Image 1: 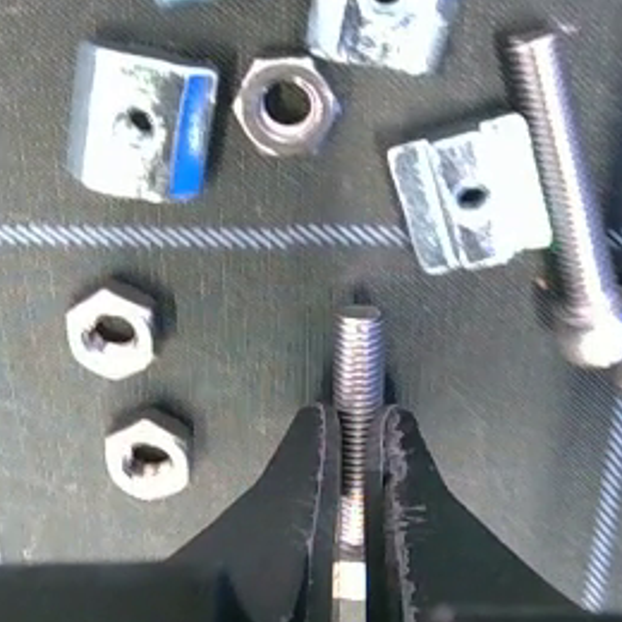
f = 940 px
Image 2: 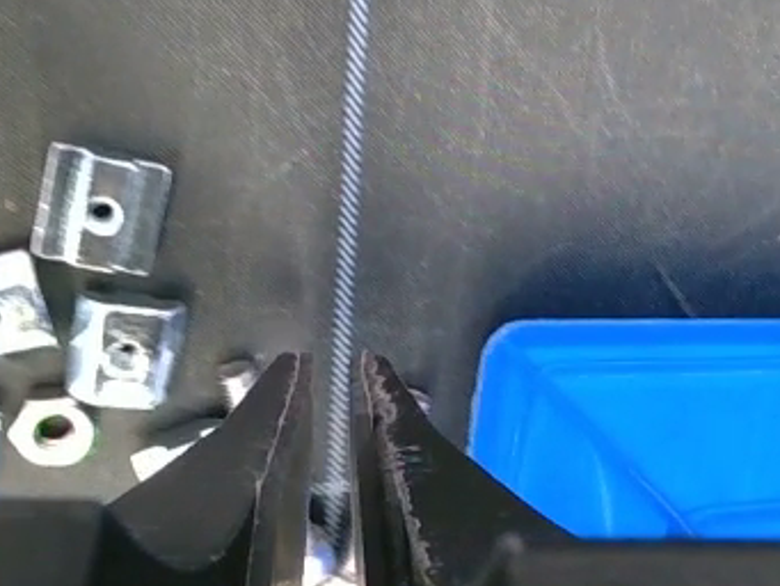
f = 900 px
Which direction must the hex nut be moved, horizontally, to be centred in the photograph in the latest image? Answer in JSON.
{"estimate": "right"}
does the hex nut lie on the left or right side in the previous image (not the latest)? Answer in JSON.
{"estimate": "left"}
